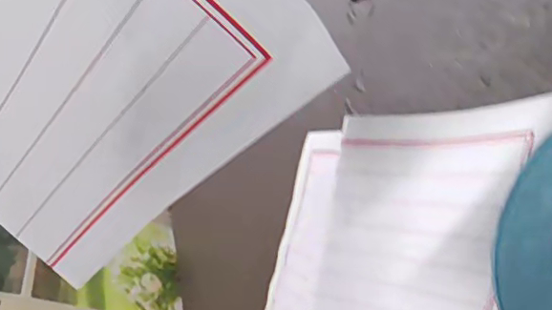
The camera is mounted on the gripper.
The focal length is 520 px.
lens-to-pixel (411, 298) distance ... 0.293 m
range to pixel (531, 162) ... 0.174 m
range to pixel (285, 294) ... 0.398 m
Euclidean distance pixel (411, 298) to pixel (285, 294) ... 0.125 m
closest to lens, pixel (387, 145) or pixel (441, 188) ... Pixel (441, 188)
